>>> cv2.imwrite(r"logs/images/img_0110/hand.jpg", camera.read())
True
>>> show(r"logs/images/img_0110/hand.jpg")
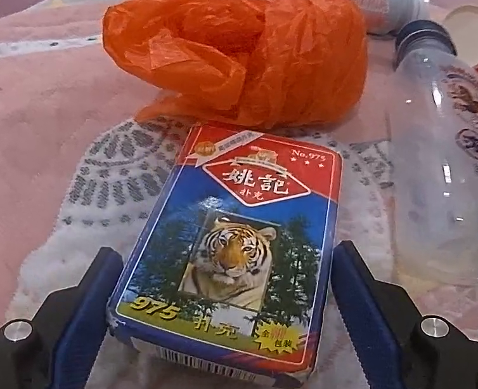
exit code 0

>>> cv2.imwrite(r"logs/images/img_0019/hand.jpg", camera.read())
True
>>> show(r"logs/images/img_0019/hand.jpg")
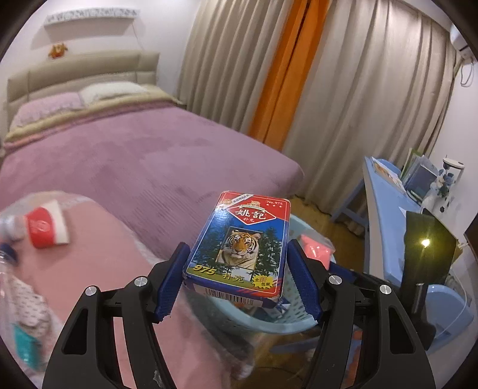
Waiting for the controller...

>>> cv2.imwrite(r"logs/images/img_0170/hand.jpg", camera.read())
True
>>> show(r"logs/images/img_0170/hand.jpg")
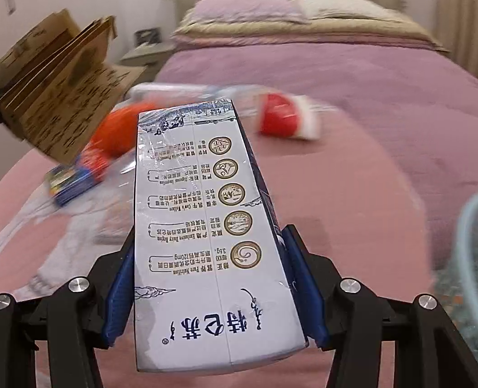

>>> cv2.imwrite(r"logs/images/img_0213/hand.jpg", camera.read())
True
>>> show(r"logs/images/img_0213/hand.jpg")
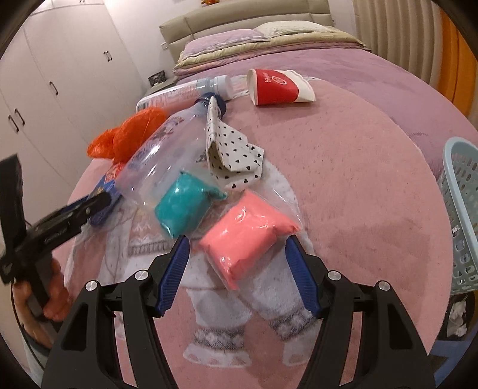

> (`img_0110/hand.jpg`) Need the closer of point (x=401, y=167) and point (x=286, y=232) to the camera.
Point (x=286, y=232)
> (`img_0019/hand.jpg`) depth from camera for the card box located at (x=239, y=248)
~0.112 m
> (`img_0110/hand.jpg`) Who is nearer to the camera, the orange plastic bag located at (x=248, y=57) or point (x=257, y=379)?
Point (x=257, y=379)
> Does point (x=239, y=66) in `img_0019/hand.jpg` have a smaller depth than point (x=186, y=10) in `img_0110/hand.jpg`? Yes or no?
No
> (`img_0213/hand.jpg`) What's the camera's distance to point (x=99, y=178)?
~0.248 m
